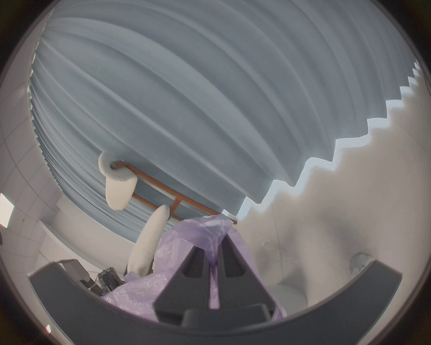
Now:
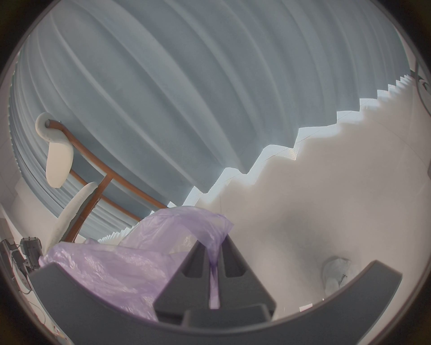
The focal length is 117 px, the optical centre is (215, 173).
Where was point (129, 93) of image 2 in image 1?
[191, 131]
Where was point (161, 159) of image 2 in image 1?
[218, 178]
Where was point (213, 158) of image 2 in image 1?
[263, 173]
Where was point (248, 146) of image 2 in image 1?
[294, 163]
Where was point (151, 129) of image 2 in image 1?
[215, 160]
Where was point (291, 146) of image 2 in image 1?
[331, 160]
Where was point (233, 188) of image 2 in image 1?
[282, 197]
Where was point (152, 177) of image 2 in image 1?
[212, 193]
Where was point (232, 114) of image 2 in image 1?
[282, 141]
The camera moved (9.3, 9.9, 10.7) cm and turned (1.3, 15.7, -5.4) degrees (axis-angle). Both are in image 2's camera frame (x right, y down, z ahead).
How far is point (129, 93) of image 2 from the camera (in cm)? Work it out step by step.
Match in image 1: (191, 131)
Lens distortion: too large to triangulate
Estimated depth: about 27.6 cm
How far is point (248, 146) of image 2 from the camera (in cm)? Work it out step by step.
Match in image 1: (294, 163)
Lens distortion: too large to triangulate
Estimated depth: about 43.8 cm
